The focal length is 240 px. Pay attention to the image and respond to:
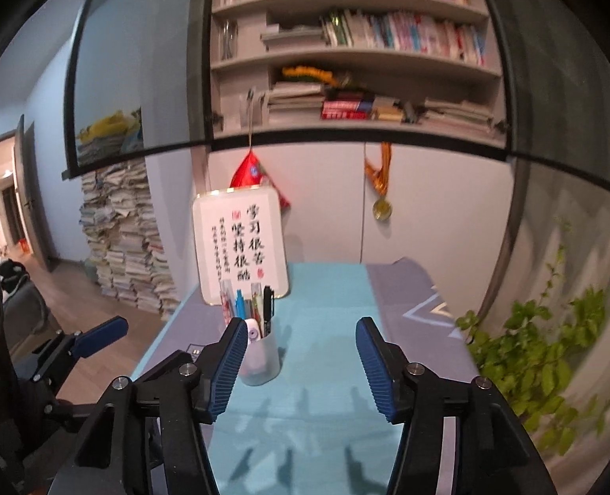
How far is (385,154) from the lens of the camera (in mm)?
651

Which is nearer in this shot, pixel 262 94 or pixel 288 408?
pixel 288 408

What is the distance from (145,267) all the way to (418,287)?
1241mm

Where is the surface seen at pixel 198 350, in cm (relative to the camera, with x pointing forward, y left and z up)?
(37.3, 19.0, -18.1)

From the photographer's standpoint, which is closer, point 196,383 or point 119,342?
point 196,383

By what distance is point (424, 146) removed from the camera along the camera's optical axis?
0.634 meters

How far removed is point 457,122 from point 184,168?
960mm

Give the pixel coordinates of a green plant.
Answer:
(542, 356)

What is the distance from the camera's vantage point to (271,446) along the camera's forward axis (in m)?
0.223

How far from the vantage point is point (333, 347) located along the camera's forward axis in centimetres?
38.4

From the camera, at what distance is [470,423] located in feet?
0.155

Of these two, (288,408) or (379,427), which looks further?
(288,408)

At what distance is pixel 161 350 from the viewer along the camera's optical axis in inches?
14.33

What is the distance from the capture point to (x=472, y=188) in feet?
2.071

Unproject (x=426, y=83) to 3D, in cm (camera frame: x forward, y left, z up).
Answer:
(73.2, -49.2, 67.5)

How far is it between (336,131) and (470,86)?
67.6 cm

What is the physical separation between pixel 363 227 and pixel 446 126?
48.6 centimetres

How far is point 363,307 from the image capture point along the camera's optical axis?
0.474m

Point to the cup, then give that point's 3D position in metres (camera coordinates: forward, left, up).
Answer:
[261,360], at (0.297, 0.058, -0.151)
